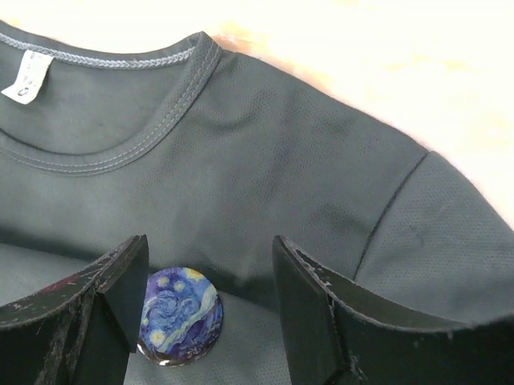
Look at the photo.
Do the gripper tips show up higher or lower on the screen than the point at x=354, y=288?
higher
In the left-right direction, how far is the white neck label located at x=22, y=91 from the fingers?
left: 104 mm
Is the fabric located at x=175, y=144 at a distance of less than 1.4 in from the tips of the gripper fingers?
no
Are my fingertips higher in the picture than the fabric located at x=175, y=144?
no
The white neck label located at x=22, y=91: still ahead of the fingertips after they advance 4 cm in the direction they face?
yes
